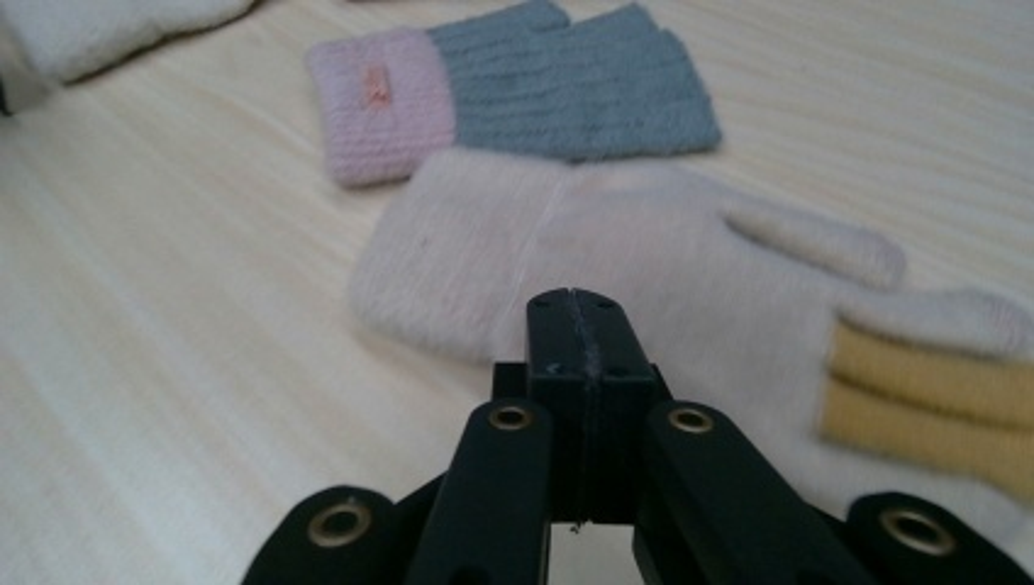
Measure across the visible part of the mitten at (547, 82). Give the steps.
Real size ~ 14.7 cm
Edge pixels: (322, 106), (691, 68)
Size in the image = sqrt((691 - 322)**2 + (106 - 68)**2) = 371 px
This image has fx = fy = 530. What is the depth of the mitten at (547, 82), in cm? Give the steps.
Distance from the camera = focal length * real size / size in the image = 530 * 14.7 / 371 = 21.0 cm
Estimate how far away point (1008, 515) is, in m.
0.114
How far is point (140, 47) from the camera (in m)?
0.256
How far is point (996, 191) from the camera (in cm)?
18.6
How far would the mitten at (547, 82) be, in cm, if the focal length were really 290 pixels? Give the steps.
Distance from the camera = focal length * real size / size in the image = 290 * 14.7 / 371 = 11.5 cm
